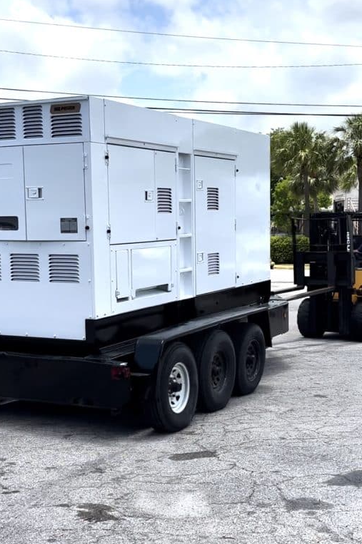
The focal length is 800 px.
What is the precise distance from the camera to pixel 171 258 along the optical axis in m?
8.49

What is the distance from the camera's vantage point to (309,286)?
552 inches

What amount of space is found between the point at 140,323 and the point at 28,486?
2.38 metres

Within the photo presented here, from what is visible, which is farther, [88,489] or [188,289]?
[188,289]

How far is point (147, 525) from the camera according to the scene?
210 inches

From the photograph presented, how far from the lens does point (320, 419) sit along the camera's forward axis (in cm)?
831

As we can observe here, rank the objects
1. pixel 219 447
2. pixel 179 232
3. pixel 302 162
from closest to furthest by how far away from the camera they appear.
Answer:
pixel 219 447 < pixel 179 232 < pixel 302 162

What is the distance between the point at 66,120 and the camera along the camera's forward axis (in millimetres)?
7320

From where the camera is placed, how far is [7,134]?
303 inches

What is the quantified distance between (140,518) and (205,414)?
324 cm

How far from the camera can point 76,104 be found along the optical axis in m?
7.23

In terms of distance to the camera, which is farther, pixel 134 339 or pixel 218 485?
pixel 134 339

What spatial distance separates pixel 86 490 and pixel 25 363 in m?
1.98

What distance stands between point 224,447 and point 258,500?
1.46 metres

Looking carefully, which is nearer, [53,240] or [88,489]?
[88,489]

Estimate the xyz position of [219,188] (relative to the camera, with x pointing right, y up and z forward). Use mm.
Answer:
(453, 982, 9453)

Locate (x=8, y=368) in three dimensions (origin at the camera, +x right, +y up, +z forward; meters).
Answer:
(-1.68, -0.94, 7.75)

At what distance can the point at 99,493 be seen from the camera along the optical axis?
5.95m

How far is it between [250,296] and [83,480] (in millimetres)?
4807

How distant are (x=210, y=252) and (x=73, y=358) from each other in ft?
8.21

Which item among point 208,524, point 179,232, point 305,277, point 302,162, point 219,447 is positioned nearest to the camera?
point 208,524

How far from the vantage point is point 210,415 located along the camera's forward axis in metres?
8.59

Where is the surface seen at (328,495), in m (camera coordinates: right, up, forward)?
(1.08, -1.64, 5.87)
